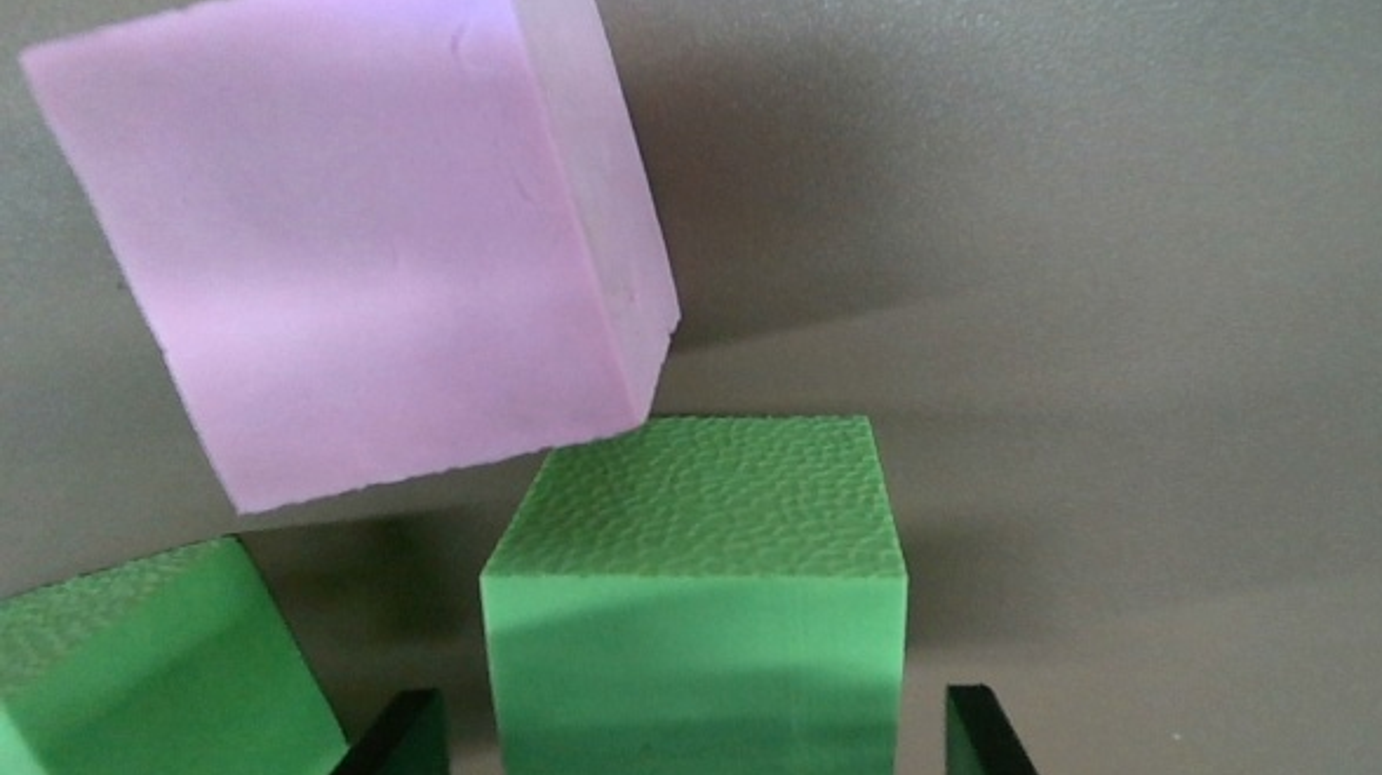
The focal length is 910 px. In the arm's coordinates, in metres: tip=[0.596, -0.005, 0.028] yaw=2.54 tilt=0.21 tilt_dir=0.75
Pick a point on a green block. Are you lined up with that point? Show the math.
Green block: at (699, 665)
Where the gripper would land: (698, 705)
Gap right in the image ≈ 0.004 m
Gap up in the image ≈ 0.027 m
Image right, in the arm's axes = (cos(yaw), sin(yaw)) = (cos(2.54), sin(2.54)) = (-0.824, 0.566)
Image up, in the arm's axes = (-sin(yaw), cos(yaw)) = (-0.566, -0.824)
Move = gap right * image right + gap up * image up = 0.004 * (-0.824, 0.566) + 0.027 * (-0.566, -0.824) = (-0.019, -0.020) m
New position = tip + move = (0.596, -0.005) + (-0.019, -0.020) = (0.577, -0.025) m
Length of the move = sqrt((-0.019)^2 + (-0.020)^2) = 0.028 m
Lined up (within 0.02 m)? 0.028 >= 0.02, so no
